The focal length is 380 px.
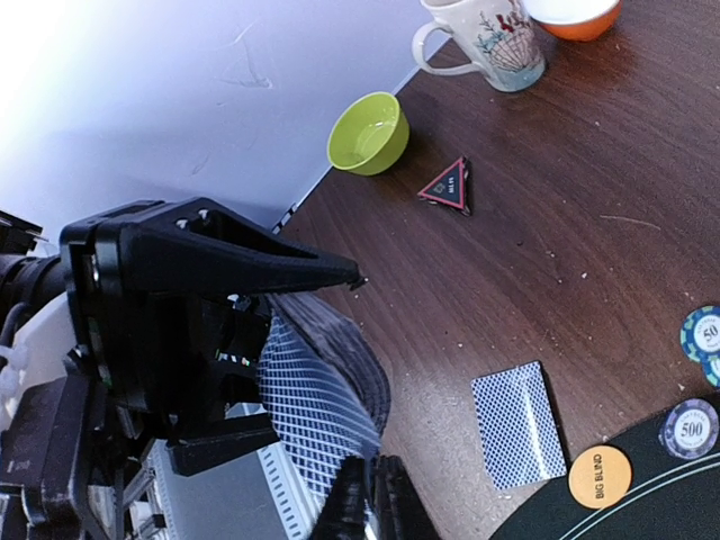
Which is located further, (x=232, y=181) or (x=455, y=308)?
(x=232, y=181)

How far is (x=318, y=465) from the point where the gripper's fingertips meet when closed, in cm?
2.3

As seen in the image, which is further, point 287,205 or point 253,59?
point 287,205

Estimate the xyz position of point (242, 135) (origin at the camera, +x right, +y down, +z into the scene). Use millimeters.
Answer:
(-185, -197, 531)

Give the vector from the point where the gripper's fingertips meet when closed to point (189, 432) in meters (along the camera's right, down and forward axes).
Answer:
(-0.071, 0.010, 0.037)

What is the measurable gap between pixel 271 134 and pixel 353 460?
1.784 ft

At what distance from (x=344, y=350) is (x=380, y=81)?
0.536 m

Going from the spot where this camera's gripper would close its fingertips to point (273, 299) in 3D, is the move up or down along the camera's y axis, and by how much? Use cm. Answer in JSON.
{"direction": "up", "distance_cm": 4.3}

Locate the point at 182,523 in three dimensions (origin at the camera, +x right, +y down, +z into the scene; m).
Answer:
(-0.326, 0.459, 0.522)

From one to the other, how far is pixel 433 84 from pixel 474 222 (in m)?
0.222

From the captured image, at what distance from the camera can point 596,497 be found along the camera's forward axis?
0.687 feet

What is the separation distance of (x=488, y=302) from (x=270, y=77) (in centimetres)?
41.8

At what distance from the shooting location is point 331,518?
0.063 meters

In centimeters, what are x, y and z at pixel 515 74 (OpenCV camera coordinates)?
(16.0, -20.4, 35.1)

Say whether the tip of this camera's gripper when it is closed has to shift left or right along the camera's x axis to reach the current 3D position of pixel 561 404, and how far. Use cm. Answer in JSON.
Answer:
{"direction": "right", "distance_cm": 15.2}

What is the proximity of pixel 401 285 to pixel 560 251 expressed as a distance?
0.551 feet

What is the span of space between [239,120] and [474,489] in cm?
54.5

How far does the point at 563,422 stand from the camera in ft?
0.830

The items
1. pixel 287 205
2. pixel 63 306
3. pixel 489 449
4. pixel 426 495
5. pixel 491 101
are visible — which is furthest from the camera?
pixel 287 205

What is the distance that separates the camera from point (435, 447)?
1.032 feet

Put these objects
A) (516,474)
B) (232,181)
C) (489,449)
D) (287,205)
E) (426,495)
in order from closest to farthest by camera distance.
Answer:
(516,474)
(489,449)
(426,495)
(232,181)
(287,205)

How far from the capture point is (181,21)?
38.3 cm

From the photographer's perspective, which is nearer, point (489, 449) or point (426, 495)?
point (489, 449)

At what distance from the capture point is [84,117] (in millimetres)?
407

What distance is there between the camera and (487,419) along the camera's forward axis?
29.2 cm

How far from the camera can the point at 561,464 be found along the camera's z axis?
0.777 feet

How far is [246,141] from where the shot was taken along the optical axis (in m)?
0.541
